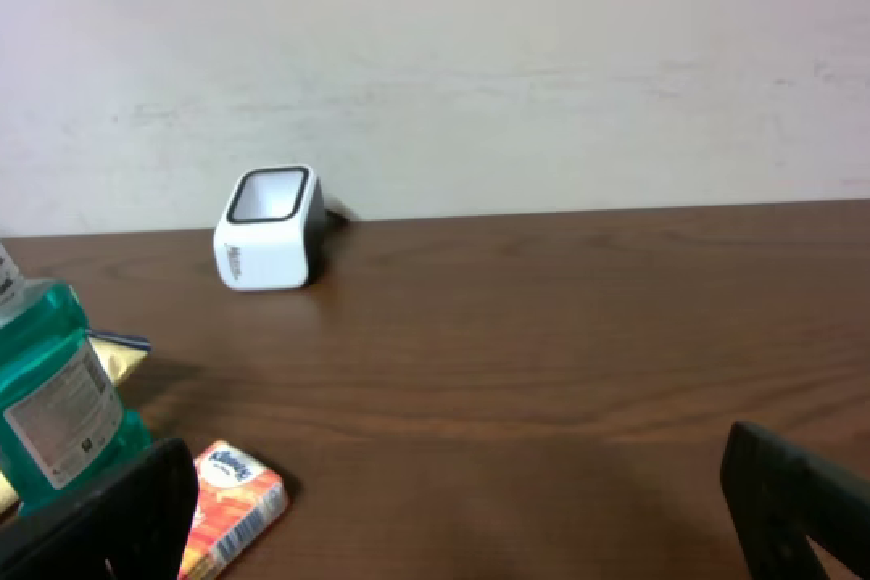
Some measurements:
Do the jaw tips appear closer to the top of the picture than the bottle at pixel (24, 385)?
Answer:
No.
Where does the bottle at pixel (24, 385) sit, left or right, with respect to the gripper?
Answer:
Looks like left.
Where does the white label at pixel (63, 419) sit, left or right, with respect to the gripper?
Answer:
Looks like left.
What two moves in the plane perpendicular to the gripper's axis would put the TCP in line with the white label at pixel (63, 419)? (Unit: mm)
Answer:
Move the gripper 196 millimetres left and 99 millimetres down.
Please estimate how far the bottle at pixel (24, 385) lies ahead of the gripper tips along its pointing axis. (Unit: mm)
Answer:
129 millimetres forward.
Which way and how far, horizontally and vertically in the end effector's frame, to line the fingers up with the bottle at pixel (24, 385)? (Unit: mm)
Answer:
To center the bottle at pixel (24, 385) on the tool axis, the gripper moves 199 millimetres left and 72 millimetres down.
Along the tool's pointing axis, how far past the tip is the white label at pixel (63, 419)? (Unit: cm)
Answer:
About 13.8 centimetres, forward only.
